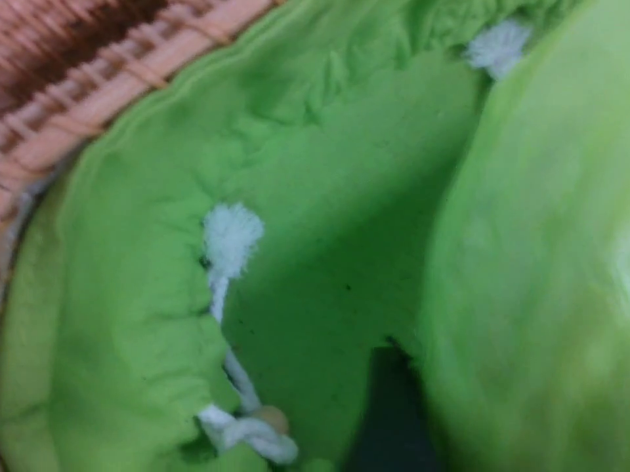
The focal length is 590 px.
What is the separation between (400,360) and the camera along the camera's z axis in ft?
0.347

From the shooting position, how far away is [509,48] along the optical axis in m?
0.206

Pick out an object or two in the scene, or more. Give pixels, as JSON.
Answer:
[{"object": "gourd", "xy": [567, 261]}]

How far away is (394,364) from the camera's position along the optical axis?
0.104m

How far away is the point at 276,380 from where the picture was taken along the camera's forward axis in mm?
184

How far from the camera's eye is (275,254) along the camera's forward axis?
0.190 m

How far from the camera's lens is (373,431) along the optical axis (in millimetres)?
82

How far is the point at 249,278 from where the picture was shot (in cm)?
18.8

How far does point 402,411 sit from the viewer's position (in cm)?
8.8
